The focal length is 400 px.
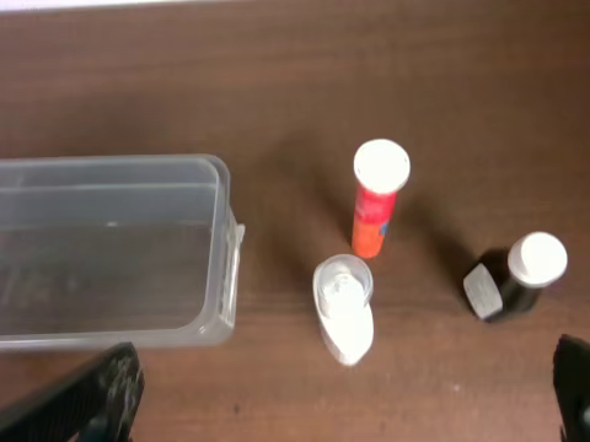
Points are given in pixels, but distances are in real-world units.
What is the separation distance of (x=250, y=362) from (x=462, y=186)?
259mm

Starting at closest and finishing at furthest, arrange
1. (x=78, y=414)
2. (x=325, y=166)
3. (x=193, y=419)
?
(x=78, y=414) < (x=193, y=419) < (x=325, y=166)

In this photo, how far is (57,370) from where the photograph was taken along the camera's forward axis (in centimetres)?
34.9

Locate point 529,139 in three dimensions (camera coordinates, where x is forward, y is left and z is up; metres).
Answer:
(0.399, -0.248, 0.087)

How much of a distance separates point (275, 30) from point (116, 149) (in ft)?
0.78

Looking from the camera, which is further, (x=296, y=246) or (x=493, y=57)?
(x=493, y=57)

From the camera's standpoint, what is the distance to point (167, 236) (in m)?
0.39

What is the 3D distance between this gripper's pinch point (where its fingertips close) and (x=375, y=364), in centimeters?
25.1

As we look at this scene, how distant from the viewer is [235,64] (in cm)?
47.6

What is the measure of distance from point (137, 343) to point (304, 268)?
15.4 centimetres

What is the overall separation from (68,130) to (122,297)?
0.21 metres

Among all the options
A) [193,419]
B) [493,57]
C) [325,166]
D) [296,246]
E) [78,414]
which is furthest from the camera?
[493,57]

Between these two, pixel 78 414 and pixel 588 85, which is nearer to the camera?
pixel 78 414

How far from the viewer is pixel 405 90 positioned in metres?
0.44

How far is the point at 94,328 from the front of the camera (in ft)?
1.18

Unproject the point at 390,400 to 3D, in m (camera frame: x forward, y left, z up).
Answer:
(0.312, -0.076, -0.144)

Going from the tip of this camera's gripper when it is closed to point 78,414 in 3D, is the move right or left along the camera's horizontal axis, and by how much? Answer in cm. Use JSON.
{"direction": "left", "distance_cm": 4.8}

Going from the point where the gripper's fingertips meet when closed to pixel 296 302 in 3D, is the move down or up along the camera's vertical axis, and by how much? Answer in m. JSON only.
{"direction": "down", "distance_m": 0.037}

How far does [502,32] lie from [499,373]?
1.311 ft

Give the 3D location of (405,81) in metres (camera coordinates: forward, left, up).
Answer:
(0.445, -0.127, 0.160)

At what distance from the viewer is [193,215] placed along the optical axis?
0.38 metres

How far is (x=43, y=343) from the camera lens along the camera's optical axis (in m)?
0.26

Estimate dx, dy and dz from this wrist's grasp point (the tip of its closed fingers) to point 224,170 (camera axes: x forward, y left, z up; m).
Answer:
(0.203, 0.059, 0.072)

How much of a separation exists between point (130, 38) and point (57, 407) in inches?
20.92

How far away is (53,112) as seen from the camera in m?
0.47

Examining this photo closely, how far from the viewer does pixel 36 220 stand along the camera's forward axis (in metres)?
0.39

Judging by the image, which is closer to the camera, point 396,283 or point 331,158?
point 396,283
